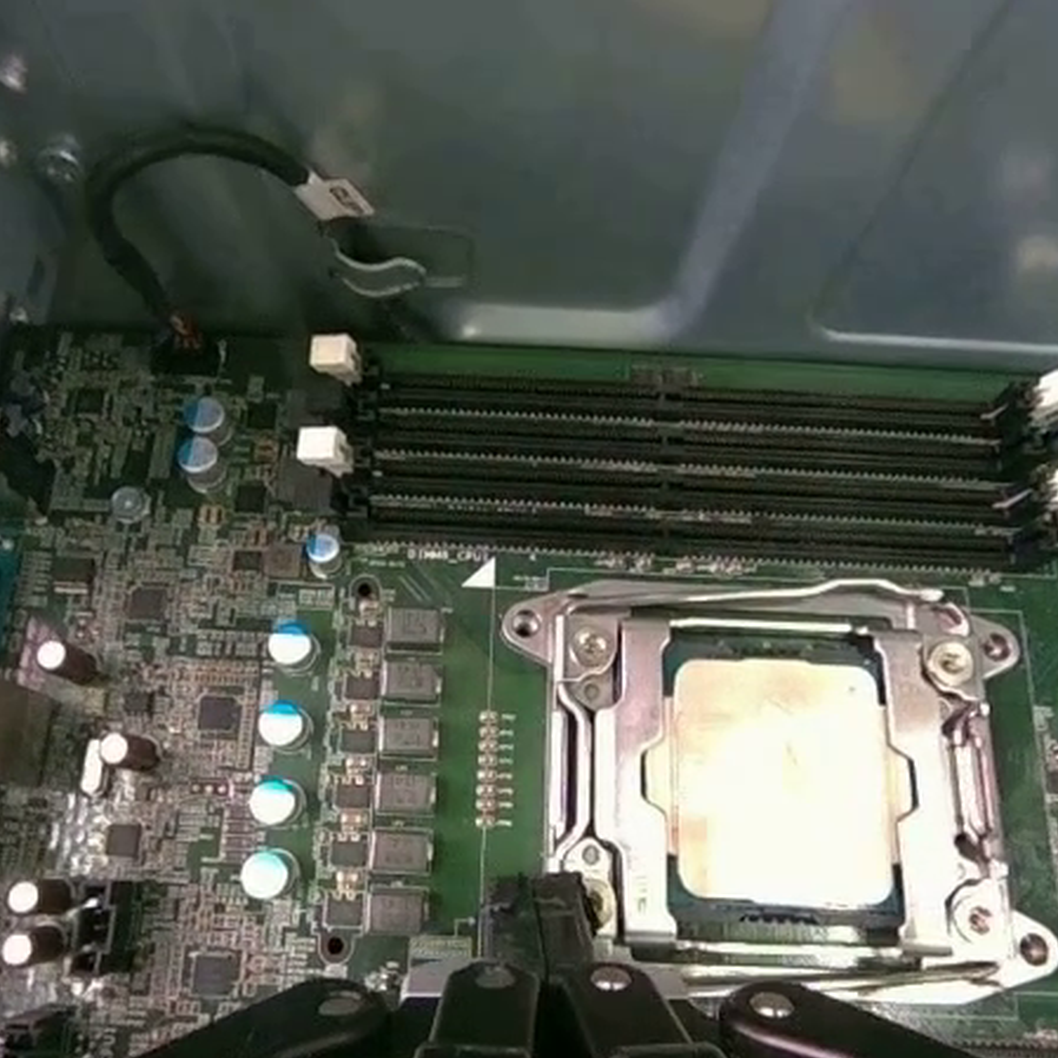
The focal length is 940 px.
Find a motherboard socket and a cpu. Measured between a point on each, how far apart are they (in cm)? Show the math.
Motherboard socket: pixel (587, 755), depth ≈ 17.3 cm
Cpu: pixel (781, 778), depth ≈ 16.9 cm
Gap in the image plane ≈ 3.5 cm
Depth gap = 17.3 - 16.9 = 0.4 cm
Straight-line distance = √(gap in the image plane² + depth gap²) = √(3.5² + 0.4²) = 3.5 cm
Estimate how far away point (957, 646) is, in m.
0.18
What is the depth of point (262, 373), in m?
0.20
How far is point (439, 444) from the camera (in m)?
0.19
